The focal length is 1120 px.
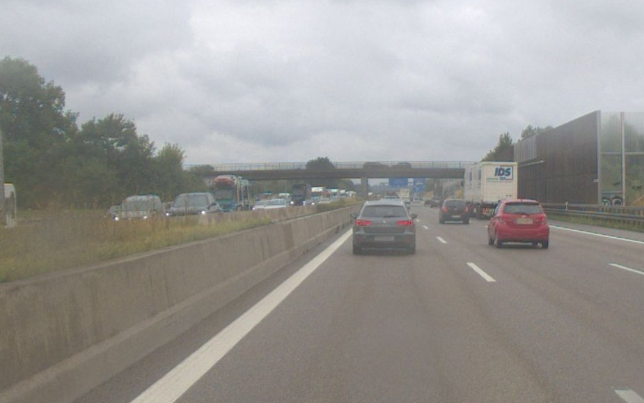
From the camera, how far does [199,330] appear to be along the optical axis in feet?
43.0

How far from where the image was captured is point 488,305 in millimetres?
16113

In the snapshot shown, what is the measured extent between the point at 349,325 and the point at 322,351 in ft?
7.01

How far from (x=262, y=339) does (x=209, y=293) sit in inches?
106

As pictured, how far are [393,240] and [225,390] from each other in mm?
19923

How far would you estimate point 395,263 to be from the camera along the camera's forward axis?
2618 centimetres

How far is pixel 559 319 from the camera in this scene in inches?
563

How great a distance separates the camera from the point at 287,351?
37.4ft

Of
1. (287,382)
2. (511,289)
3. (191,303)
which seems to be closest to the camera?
(287,382)

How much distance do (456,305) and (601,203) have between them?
6130 centimetres

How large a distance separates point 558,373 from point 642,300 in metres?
7.79

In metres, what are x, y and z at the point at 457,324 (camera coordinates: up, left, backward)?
(-1.44, -1.66, -13.75)

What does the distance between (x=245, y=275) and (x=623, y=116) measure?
62.7 m

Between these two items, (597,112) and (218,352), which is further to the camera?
(597,112)

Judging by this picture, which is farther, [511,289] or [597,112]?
[597,112]

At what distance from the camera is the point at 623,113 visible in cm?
7685

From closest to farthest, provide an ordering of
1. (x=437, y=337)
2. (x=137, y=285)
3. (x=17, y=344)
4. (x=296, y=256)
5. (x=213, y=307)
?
(x=17, y=344), (x=137, y=285), (x=437, y=337), (x=213, y=307), (x=296, y=256)

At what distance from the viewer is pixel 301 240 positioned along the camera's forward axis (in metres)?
30.1

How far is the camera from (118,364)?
9.79 meters

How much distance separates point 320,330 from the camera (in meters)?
13.1

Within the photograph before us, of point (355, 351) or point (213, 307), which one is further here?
point (213, 307)

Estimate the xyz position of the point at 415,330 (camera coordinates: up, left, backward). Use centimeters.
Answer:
(-143, -109, -1309)

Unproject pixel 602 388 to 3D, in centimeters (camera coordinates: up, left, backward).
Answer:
(-145, -227, -895)
